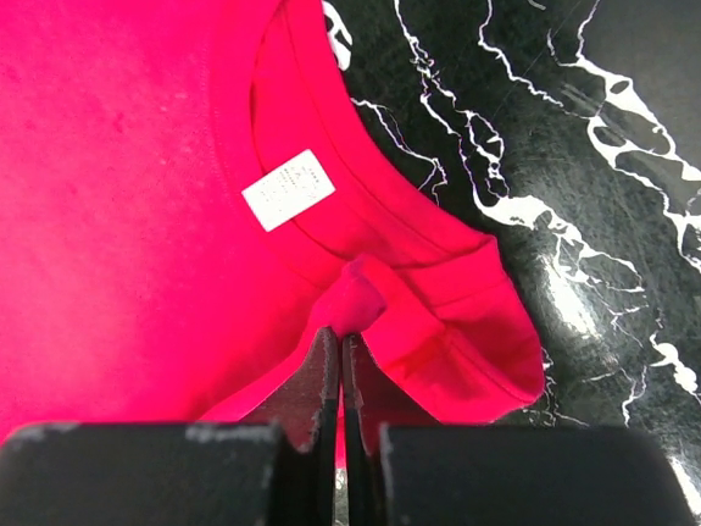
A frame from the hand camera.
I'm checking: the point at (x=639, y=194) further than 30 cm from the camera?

No.

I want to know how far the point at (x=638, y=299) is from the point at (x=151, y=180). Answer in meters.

Roughly 0.258 m in a straight line.

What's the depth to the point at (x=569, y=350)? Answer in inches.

Its depth is about 9.3 in.

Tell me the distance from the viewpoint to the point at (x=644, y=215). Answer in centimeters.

Somewhere near 21.1 cm.

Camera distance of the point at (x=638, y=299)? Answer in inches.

Depth: 8.7 in.

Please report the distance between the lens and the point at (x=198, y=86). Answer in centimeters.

Maybe 24.4 cm.

